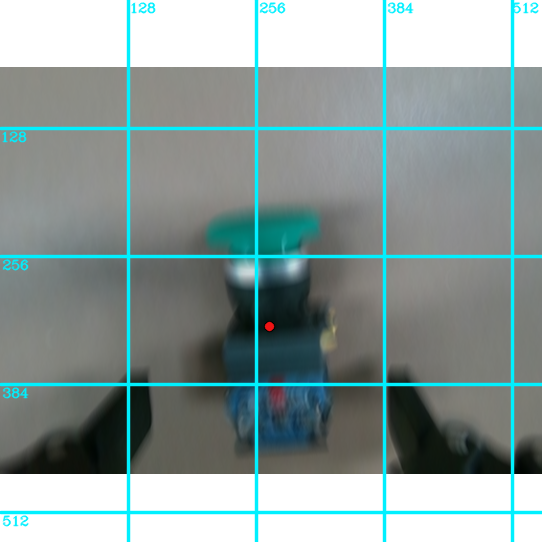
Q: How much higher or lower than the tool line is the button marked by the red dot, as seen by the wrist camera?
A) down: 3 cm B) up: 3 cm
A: B
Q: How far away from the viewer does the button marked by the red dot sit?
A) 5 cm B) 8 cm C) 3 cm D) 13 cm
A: D
